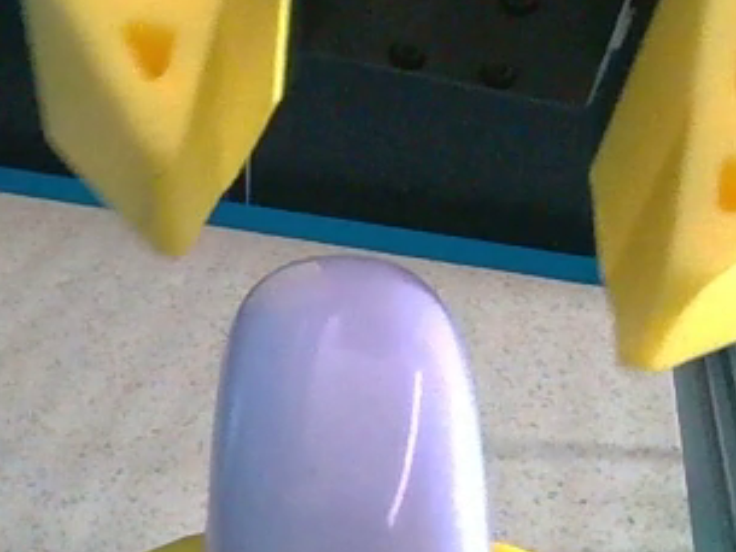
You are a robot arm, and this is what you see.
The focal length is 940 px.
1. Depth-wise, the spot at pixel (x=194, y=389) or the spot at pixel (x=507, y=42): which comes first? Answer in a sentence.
In this photo, of the spot at pixel (x=194, y=389) and the spot at pixel (x=507, y=42), the one closer to the camera is the spot at pixel (x=507, y=42).
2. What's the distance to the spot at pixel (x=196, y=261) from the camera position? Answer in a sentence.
The distance between the lens and the spot at pixel (x=196, y=261) is 667 millimetres.
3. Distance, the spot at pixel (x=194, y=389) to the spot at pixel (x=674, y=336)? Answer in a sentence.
The segment joining the spot at pixel (x=194, y=389) and the spot at pixel (x=674, y=336) has a length of 469 millimetres.
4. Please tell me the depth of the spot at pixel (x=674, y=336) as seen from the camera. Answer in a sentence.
The spot at pixel (x=674, y=336) lies at roughly 88 millimetres from the camera.
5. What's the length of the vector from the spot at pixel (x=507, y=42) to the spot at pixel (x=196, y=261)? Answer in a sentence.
The distance separating the spot at pixel (x=507, y=42) and the spot at pixel (x=196, y=261) is roughly 532 millimetres.
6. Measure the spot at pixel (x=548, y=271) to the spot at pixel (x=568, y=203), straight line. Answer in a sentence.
The 3D distance between the spot at pixel (x=548, y=271) and the spot at pixel (x=568, y=203) comes to 54 millimetres.
